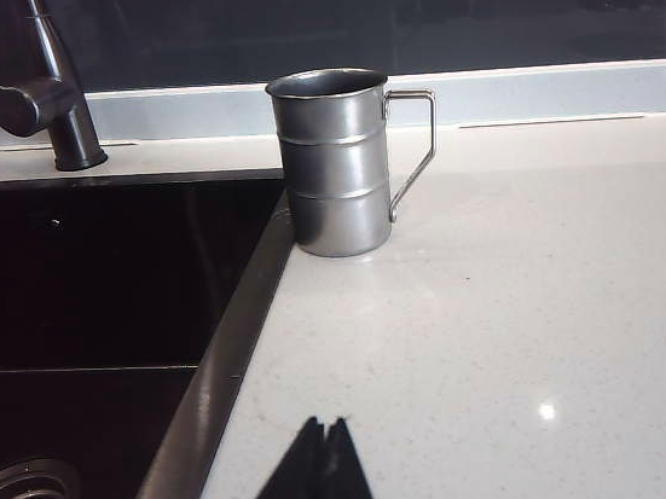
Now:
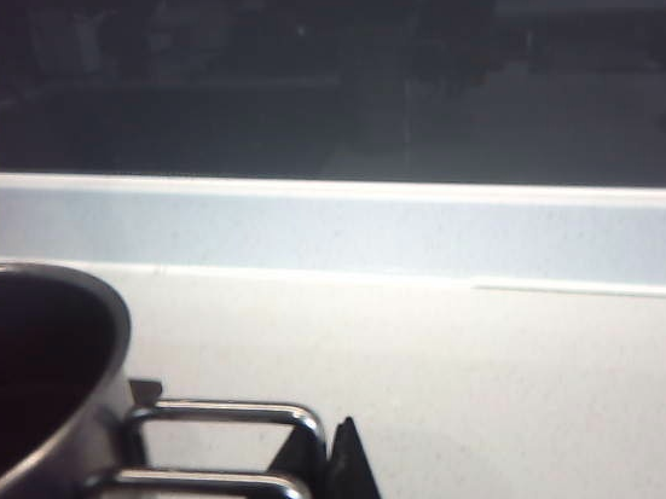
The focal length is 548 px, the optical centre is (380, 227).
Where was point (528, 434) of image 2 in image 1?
[492, 166]
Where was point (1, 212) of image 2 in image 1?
[181, 109]
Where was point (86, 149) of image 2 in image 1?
[229, 68]
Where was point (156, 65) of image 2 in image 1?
[273, 15]
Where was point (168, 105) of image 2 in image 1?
[280, 38]
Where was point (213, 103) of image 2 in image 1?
[306, 35]
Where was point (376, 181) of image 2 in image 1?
[400, 75]
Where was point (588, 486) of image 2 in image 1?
[517, 174]
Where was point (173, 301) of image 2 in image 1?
hidden
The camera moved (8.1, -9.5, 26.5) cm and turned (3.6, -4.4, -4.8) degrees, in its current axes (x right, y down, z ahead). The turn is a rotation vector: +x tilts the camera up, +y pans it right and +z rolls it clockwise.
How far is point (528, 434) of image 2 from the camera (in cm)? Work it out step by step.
Match in image 1: (492, 166)
Lens distortion: small
Corrected for the turn = (492, 166) rotated by (-3.6, 4.4, 4.8) degrees = (539, 211)
Parallax in y = 211 - 434 = -223 px
Pixels from centre = 211 - 227 = -16 px
Depth = (focal length * move down - pixels from centre * move ahead) / parallax = (548 * (-9.5) - (-16) * 26.5) / (-223) = (-5206 - (-424)) / (-223) = -4782 / (-223) = 21.4 cm
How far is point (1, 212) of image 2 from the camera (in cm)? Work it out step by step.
Match in image 1: (181, 109)
Lens distortion: small
Corrected for the turn = (181, 109) rotated by (-3.6, 4.4, 4.8) degrees = (238, 133)
Parallax in x = 238 - 1 = 237 px
Pixels from centre = 238 - 380 = -142 px
Depth = (focal length * move right - pixels from centre * move ahead) / parallax = (548 * 8.1 - (-142) * 26.5) / 237 = (4438.8 - (-3763)) / 237 = 8201.8 / 237 = 34.6 cm
